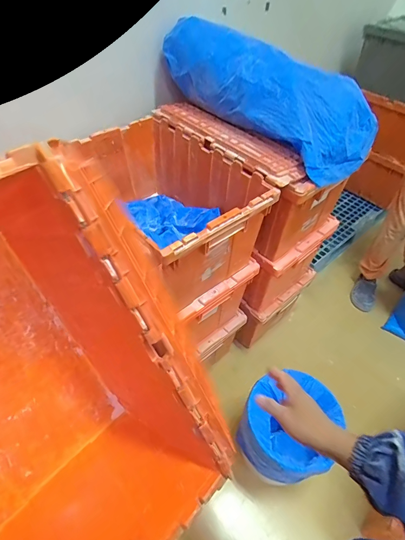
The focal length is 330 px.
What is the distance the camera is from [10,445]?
0.638m

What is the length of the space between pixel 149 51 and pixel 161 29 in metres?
0.101

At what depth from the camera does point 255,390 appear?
1.063 meters

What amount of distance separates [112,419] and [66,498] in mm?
169

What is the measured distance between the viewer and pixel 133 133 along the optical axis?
1166mm

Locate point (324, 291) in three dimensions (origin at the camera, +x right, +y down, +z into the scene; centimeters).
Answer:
(65.8, 11.6, 176.1)

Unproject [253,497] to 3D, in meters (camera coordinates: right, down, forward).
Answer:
(0.187, 0.842, 1.204)

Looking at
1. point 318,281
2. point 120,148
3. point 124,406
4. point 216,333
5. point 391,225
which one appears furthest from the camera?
point 318,281

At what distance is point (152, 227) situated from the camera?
45.65 inches

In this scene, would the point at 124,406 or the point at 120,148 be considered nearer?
the point at 124,406

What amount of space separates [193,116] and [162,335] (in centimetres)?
89.2

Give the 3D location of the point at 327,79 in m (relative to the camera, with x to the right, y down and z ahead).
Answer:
(0.366, -0.560, 0.954)

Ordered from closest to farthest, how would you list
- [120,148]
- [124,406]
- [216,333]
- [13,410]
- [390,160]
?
1. [13,410]
2. [124,406]
3. [120,148]
4. [216,333]
5. [390,160]

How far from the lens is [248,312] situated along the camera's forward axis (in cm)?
139.7

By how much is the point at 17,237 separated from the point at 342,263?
1.901 metres

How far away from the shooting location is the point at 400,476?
0.373m

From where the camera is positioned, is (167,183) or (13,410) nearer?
(13,410)

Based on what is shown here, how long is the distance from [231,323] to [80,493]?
804 millimetres

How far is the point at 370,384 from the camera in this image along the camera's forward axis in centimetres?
163.2

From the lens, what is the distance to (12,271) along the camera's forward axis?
62.4 cm

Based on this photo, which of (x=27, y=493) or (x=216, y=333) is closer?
(x=27, y=493)

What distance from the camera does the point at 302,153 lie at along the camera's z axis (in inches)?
36.14

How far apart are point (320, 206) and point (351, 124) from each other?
28.0 centimetres
